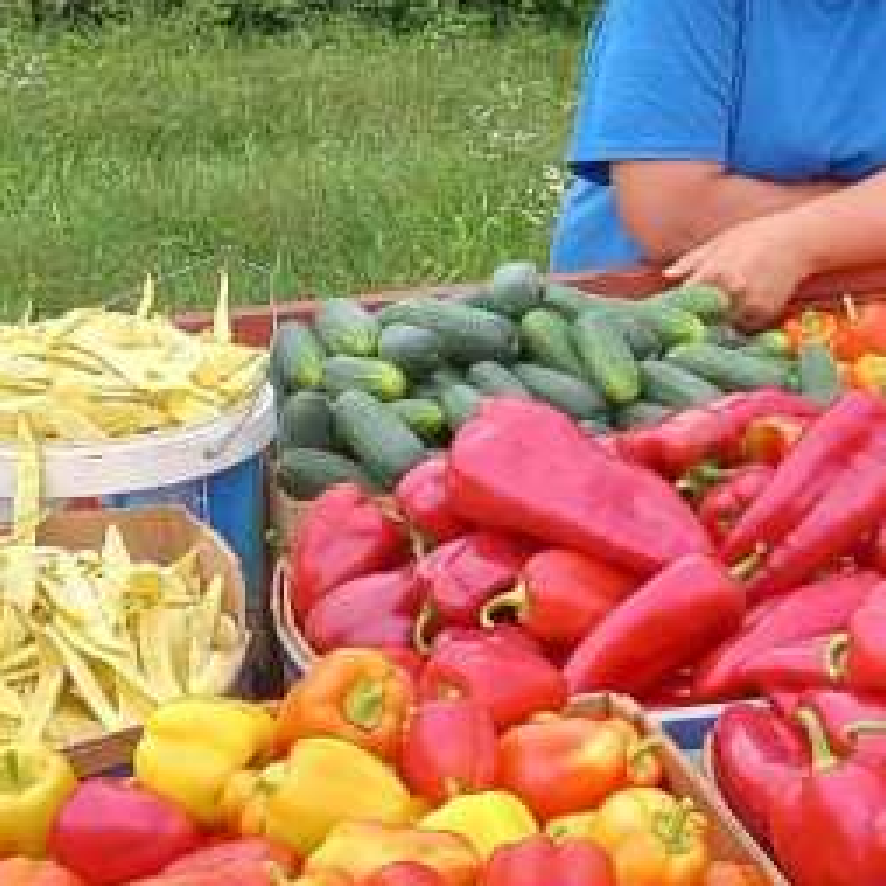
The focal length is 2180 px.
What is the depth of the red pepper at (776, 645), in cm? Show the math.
Endpoints: (693, 696), (878, 575)
Physical size: about 25.7 cm
Size in pixels = sqrt((878 - 693)^2 + (696 - 575)^2) = 221 px
Distance = focal length * physical size / size in pixels = 2180 * 25.7 / 221 = 253.5 cm
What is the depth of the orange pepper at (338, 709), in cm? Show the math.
Endpoints: (281, 703), (413, 703)
Physical size: about 14.2 cm
Size in pixels = 413 - 281 = 132 px
Distance = focal length * physical size / size in pixels = 2180 * 14.2 / 132 = 234.5 cm
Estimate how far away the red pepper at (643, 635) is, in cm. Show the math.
Endpoints: (576, 693), (727, 568)
Physical size: about 22.8 cm
Size in pixels = sqrt((727 - 576)^2 + (693 - 568)^2) = 196 px
Distance = focal length * physical size / size in pixels = 2180 * 22.8 / 196 = 253.6 cm
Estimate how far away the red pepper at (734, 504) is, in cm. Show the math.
Endpoints: (768, 464), (708, 532)
Physical size: about 11.5 cm
Size in pixels = sqrt((768 - 708)^2 + (532 - 464)^2) = 91 px
Distance = focal length * physical size / size in pixels = 2180 * 11.5 / 91 = 275.5 cm
